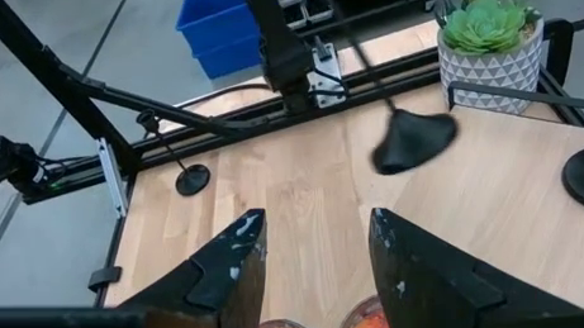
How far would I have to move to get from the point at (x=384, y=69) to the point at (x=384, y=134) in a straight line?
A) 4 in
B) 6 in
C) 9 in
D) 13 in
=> B
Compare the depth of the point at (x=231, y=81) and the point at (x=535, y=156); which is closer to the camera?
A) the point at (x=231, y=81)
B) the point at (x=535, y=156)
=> B
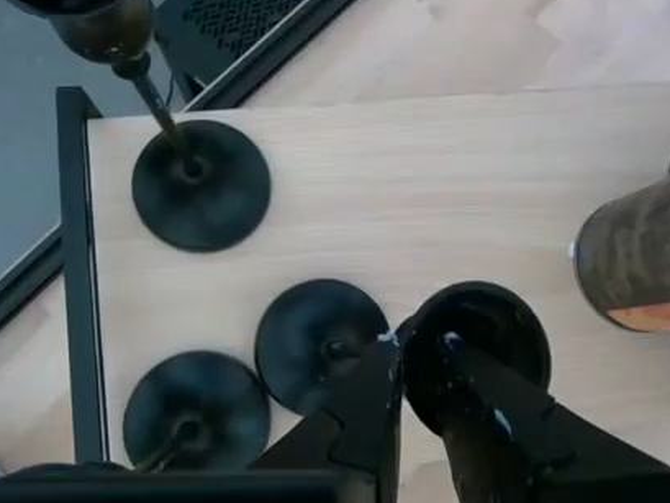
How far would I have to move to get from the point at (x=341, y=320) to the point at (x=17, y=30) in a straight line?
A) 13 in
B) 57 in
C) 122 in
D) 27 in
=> B
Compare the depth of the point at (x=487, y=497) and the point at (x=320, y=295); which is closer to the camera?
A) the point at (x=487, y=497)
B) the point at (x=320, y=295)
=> A
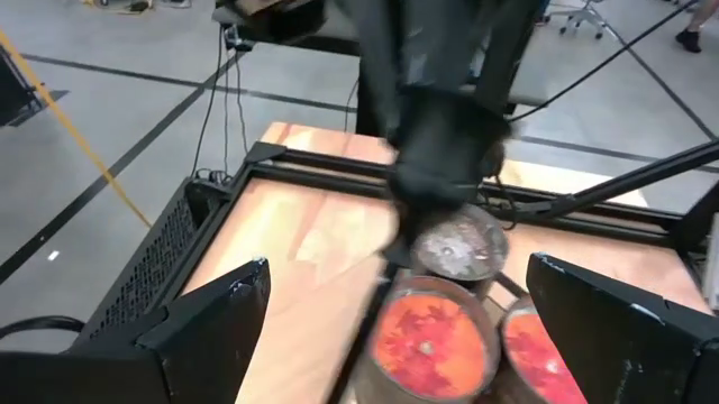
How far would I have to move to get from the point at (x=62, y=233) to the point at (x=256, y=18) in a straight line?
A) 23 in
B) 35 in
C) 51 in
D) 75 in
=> D
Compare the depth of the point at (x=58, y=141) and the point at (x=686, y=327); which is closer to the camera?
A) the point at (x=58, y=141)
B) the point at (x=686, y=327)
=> B
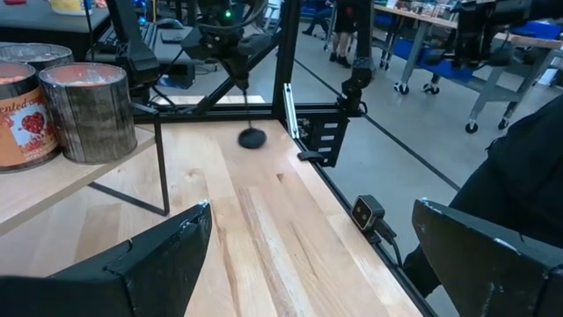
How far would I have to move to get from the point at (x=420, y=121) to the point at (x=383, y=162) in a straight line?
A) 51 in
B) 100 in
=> A
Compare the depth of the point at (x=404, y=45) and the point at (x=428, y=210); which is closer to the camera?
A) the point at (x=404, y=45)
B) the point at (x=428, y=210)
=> B
